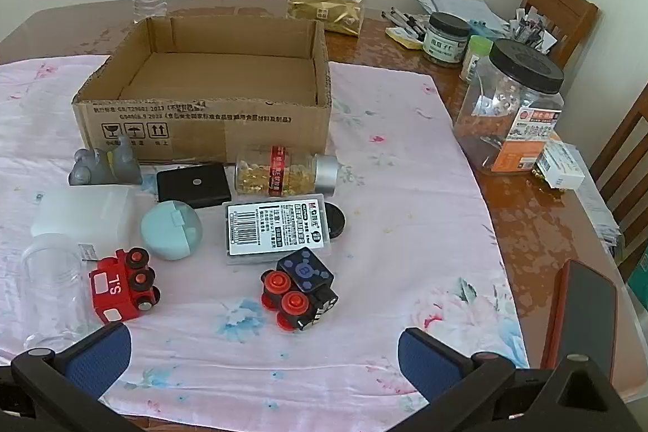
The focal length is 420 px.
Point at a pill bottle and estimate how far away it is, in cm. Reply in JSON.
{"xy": [286, 173], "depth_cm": 36.6}
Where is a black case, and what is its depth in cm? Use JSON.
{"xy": [193, 185], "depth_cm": 39.2}
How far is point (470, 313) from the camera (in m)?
0.32
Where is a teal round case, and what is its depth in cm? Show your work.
Pixel: (171, 232)
Edges: (143, 241), (200, 219)
Apparent size = sqrt((200 - 143)^2 + (241 - 219)^2) = 61 px
True size ≈ 5.1 cm
Distance = focal length * true size / apparent size = 420 * 5.1 / 61 = 35.1 cm
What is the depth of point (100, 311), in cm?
28.7
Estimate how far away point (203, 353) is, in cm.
29.2
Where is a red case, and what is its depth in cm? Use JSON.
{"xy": [587, 318], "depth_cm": 30.4}
